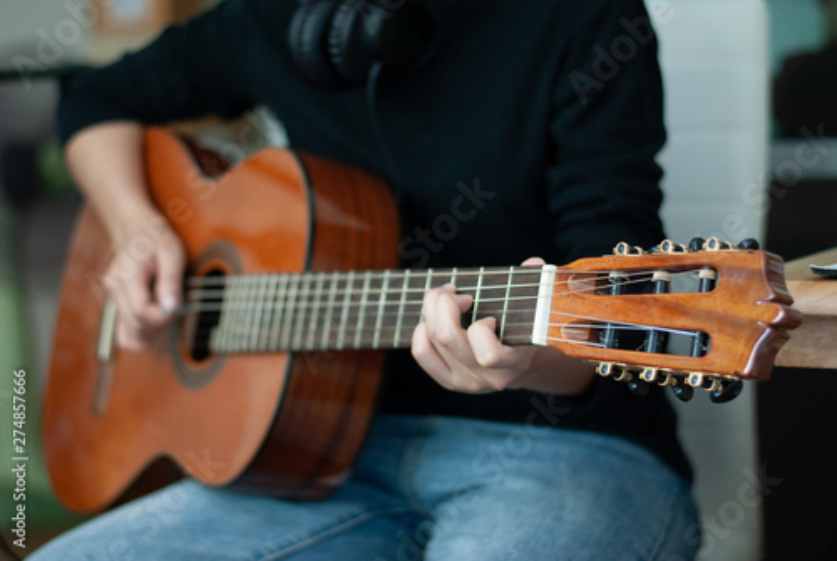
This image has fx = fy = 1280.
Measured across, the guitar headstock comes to 0.088 m.
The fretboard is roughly 0.056 m across.
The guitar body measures 0.357 m across.
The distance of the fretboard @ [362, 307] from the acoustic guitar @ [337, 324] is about 0.029 m.
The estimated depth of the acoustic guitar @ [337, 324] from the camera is 0.970 m.
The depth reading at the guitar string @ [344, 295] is 0.966 m.
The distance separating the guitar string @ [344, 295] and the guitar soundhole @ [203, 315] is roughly 0.190 m.
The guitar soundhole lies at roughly 1.104 m from the camera.
